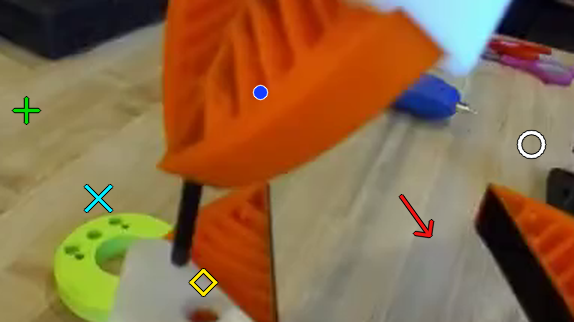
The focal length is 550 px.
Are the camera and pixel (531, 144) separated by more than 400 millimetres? yes
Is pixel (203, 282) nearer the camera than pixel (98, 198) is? yes
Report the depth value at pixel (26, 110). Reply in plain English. Pixel (26, 110) lies at roughly 510 millimetres from the camera.
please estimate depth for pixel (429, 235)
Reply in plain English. The distance between the lens and pixel (429, 235) is 454 millimetres.
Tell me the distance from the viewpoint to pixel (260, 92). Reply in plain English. In camera coordinates, pixel (260, 92) has a depth of 103 millimetres.
